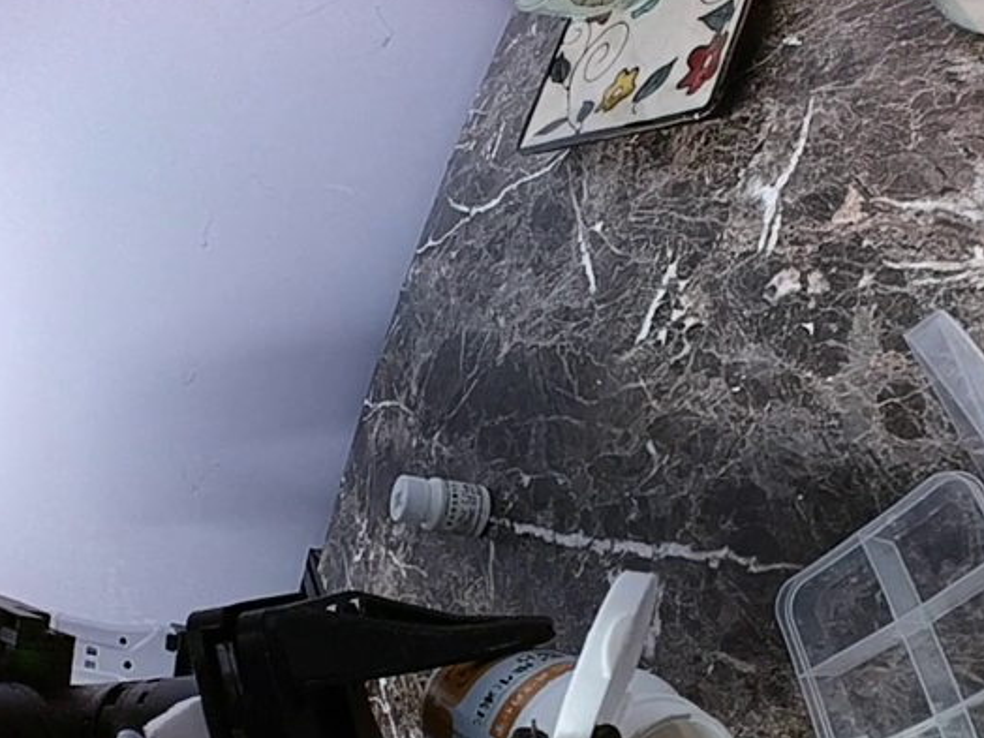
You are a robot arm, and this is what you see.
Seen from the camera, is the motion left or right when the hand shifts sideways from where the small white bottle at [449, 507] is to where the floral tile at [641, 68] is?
right
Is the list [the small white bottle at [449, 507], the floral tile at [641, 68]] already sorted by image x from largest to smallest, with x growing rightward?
no
